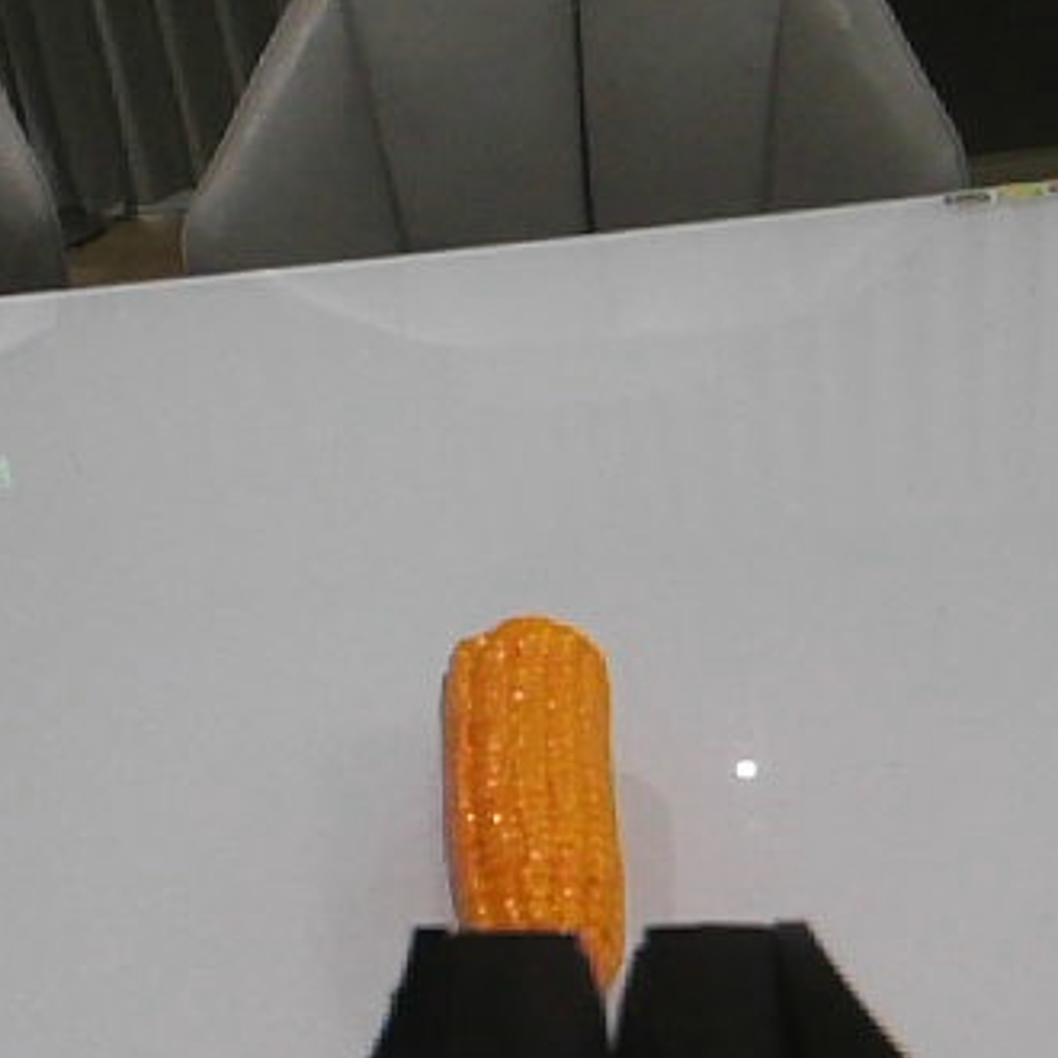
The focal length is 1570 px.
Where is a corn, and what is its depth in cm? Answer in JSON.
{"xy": [530, 831], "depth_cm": 35.2}
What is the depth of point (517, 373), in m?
0.71
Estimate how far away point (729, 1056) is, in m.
0.10
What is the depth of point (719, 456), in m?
0.61
